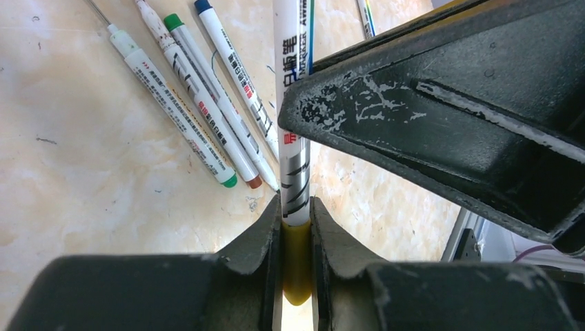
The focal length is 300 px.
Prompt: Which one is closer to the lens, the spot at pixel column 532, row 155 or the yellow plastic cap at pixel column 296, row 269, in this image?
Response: the spot at pixel column 532, row 155

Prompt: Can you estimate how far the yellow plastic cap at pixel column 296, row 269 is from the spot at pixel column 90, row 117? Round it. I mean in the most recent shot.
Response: around 0.13m

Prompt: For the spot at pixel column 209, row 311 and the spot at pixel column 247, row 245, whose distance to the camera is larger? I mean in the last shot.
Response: the spot at pixel column 247, row 245

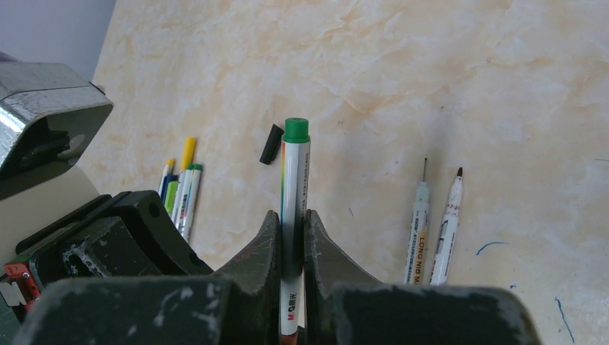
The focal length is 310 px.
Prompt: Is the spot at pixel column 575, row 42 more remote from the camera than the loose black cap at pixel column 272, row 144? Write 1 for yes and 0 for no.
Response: 0

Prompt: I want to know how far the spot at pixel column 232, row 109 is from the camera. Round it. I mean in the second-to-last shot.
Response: around 0.19m

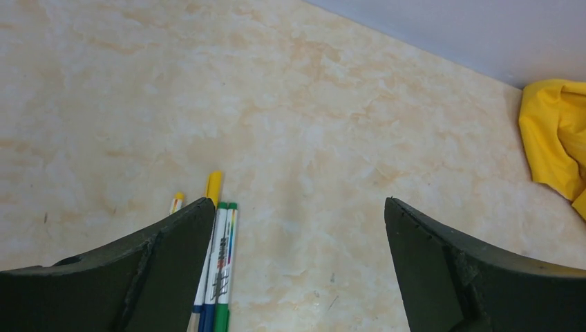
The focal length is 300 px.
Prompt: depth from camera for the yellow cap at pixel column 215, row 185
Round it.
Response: around 0.32m

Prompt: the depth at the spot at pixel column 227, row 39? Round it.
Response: around 0.40m

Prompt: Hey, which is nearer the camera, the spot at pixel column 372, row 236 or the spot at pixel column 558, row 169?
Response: the spot at pixel column 372, row 236

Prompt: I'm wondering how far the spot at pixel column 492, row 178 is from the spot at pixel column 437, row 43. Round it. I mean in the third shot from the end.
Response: around 0.04m

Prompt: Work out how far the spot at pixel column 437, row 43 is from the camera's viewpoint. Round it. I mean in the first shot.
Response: around 0.07m

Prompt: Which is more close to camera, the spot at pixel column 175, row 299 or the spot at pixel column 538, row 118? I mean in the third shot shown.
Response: the spot at pixel column 175, row 299

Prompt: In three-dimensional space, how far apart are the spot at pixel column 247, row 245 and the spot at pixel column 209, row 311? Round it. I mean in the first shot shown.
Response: around 0.05m

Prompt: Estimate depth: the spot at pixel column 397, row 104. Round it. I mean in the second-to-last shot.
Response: around 0.26m

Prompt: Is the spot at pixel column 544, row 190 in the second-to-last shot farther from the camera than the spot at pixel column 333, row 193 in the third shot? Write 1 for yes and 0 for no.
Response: 0

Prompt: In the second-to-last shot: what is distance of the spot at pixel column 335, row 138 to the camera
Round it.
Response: around 0.29m

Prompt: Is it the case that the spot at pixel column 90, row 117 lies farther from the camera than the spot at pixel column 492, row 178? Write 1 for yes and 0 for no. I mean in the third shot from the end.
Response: 1

